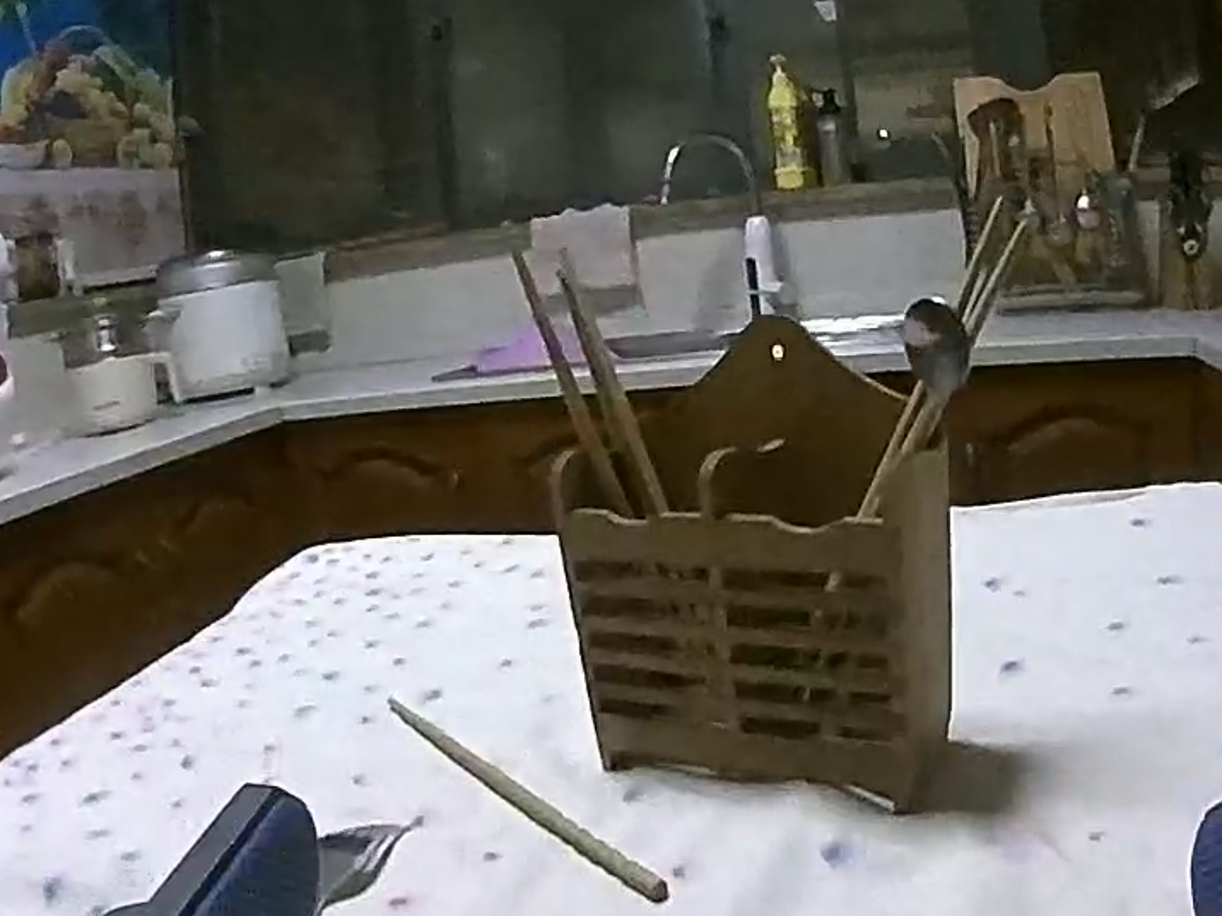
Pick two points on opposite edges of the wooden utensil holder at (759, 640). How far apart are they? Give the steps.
Actual size ≈ 18.6 cm
Edge pixels: (744, 334), (758, 778)
Size in the image = √((758 − 744)² + (778 − 334)²) = 444 px
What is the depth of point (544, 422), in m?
1.555
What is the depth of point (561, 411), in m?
1.546
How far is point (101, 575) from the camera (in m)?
1.225
